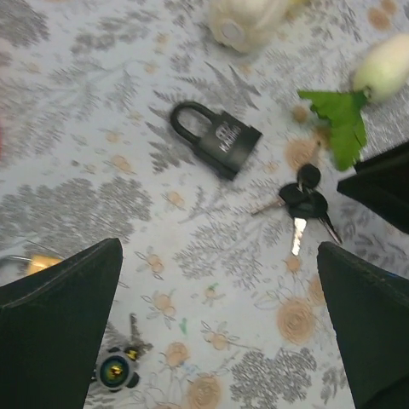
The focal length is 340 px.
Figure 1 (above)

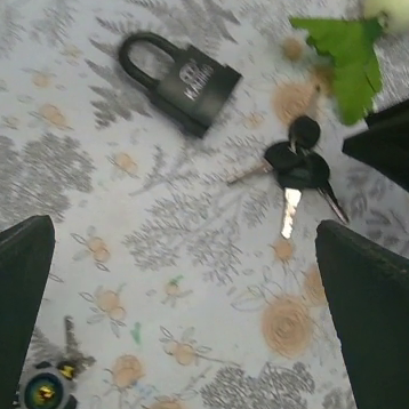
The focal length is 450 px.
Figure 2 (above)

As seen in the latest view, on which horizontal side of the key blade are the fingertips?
left
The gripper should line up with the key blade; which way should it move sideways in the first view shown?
right
